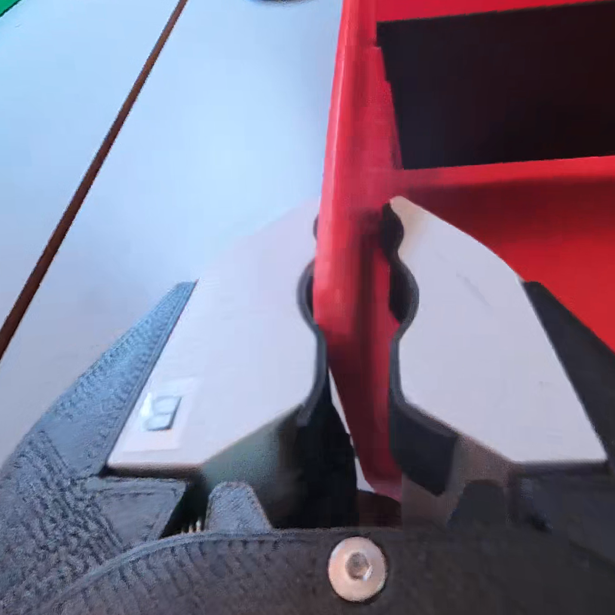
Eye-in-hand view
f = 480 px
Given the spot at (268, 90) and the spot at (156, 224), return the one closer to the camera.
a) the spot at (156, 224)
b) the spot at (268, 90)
a) the spot at (156, 224)

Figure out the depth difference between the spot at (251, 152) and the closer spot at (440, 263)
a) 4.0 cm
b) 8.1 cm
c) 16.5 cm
c) 16.5 cm

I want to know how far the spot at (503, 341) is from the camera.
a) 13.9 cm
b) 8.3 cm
b) 8.3 cm

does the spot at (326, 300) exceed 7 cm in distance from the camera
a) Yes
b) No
a) Yes

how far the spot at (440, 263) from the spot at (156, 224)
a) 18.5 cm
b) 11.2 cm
a) 18.5 cm

